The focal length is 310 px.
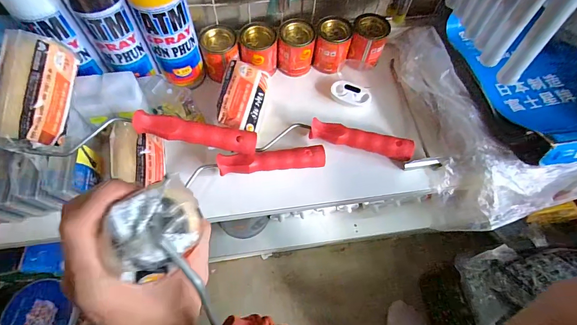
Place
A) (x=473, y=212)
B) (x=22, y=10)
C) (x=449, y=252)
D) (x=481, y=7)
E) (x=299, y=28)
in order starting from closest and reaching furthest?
(x=22, y=10) → (x=481, y=7) → (x=473, y=212) → (x=299, y=28) → (x=449, y=252)

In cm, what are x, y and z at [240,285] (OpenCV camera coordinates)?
(-10.9, 28.0, 71.8)

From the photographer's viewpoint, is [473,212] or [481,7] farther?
[473,212]

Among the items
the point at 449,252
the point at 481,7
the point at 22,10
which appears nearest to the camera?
the point at 22,10

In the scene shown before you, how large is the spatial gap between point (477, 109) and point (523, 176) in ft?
0.346

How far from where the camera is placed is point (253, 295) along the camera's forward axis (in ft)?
2.347

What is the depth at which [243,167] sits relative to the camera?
0.407 m

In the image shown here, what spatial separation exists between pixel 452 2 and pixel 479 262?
45.4cm

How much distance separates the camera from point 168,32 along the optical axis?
388 mm

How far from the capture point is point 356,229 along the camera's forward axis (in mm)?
711

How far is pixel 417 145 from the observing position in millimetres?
461

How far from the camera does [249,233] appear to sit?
671 mm

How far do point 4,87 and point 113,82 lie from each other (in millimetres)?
100

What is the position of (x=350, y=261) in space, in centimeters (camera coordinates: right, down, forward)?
(14.3, 23.0, 73.4)

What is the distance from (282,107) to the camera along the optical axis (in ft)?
1.627

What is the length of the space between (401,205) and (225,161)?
45.8 centimetres

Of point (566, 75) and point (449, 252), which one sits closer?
point (566, 75)

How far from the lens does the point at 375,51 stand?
1.615ft

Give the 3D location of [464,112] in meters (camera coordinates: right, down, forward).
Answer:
(0.241, -0.069, 0.433)

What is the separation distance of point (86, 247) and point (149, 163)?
23.2cm

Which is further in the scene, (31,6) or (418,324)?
(418,324)

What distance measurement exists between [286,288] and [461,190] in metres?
0.458

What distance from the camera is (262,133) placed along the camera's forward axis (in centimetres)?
47.6
